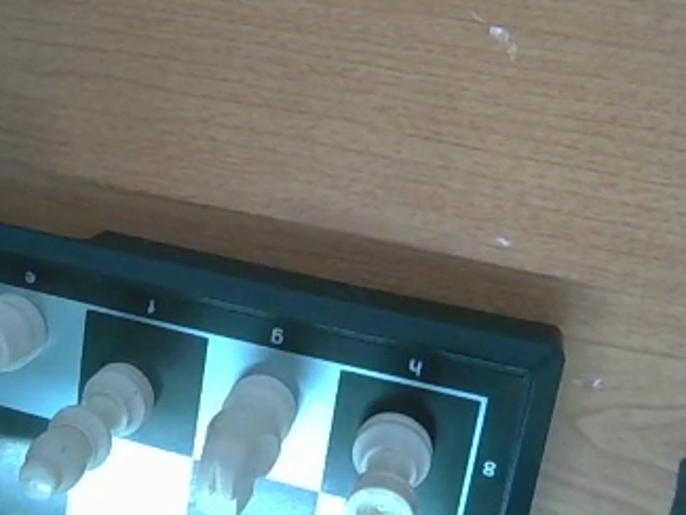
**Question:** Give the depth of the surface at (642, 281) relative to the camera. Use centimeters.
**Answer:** The surface at (642, 281) sits about 19.1 centimeters away.

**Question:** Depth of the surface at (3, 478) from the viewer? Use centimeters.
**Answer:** Depth: 21.5 centimeters.

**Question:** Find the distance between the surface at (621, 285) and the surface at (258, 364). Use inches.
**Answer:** Roughly 3.3 inches.

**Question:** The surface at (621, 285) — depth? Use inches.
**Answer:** Its depth is about 7.6 inches.

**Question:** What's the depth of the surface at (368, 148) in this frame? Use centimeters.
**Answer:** Roughly 19.3 centimeters from the viewpoint.

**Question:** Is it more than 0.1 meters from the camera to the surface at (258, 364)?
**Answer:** Yes

